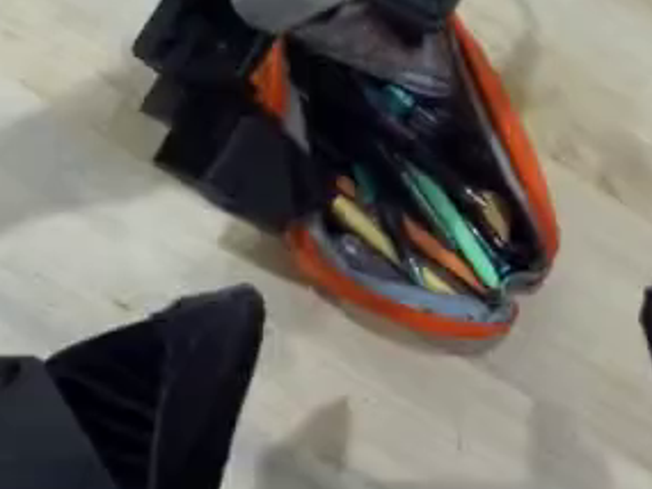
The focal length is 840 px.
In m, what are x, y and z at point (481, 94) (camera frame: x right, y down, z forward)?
(0.076, -0.073, 0.400)

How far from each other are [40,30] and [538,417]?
366 millimetres

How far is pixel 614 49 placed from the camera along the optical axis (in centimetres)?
52.9

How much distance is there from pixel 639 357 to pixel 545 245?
11.4cm

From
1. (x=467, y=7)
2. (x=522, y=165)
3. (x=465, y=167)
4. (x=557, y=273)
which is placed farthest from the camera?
(x=467, y=7)

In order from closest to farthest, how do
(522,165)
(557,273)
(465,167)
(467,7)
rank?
1. (522,165)
2. (465,167)
3. (557,273)
4. (467,7)

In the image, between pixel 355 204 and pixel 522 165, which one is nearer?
pixel 522 165

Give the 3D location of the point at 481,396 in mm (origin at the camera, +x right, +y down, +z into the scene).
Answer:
(90, 88, 475)

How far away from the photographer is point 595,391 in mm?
477

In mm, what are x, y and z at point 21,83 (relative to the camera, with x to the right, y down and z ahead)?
(-171, -92, 507)

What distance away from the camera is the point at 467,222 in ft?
1.499

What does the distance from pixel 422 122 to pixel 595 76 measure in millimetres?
141

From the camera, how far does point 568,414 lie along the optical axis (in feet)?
1.555

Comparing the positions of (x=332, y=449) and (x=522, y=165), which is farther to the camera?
(x=332, y=449)

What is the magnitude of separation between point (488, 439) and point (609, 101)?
229 mm

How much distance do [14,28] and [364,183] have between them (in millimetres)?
225

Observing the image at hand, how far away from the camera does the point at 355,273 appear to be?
0.467 m

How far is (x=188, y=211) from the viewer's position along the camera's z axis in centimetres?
49.4

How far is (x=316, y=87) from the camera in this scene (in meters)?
0.458

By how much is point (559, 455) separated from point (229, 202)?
0.251 meters

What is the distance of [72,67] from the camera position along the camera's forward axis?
1.673ft

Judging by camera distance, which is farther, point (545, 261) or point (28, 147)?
point (28, 147)

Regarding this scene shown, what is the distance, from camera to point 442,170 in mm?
462
